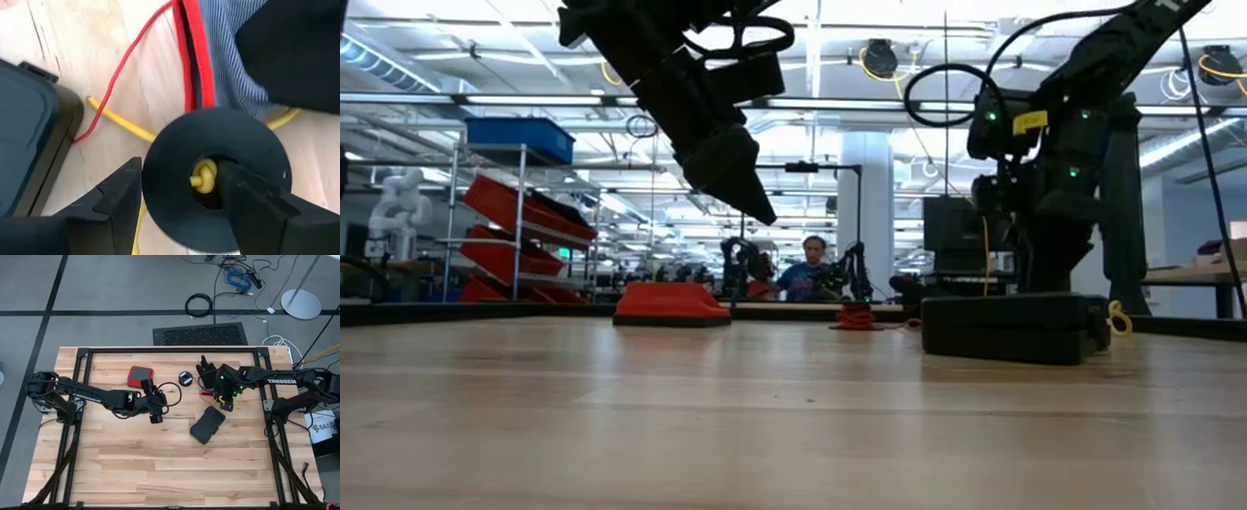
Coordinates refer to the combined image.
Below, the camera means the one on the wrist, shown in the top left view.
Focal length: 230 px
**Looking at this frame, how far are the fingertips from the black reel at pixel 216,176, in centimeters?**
1.6 centimetres

